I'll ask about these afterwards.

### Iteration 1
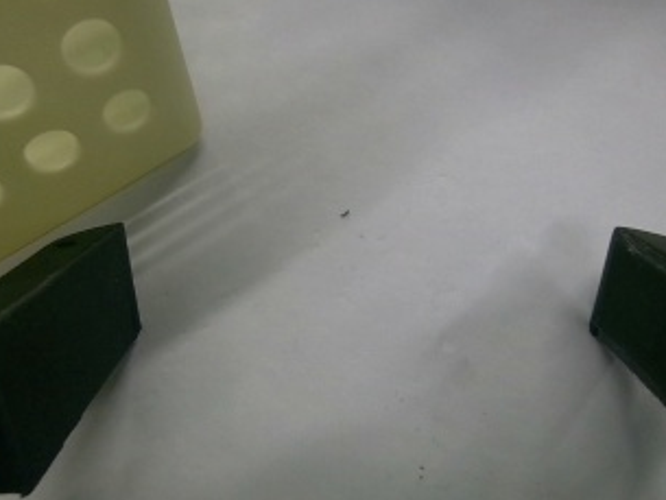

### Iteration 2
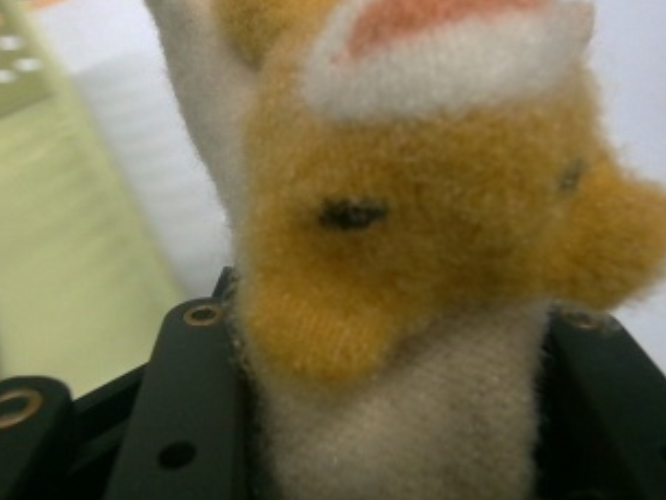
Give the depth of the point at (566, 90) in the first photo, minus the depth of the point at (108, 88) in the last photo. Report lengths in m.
-0.160 m

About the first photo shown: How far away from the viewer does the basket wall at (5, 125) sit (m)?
approx. 0.076 m

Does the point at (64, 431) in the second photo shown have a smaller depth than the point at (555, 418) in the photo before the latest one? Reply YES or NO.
YES

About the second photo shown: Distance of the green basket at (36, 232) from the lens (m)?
approx. 0.248 m

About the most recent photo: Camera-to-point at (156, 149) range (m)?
approx. 0.271 m

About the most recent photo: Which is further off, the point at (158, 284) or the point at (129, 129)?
the point at (129, 129)

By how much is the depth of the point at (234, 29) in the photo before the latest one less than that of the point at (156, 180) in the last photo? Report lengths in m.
0.134 m

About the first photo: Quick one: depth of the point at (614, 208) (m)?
approx. 0.109 m

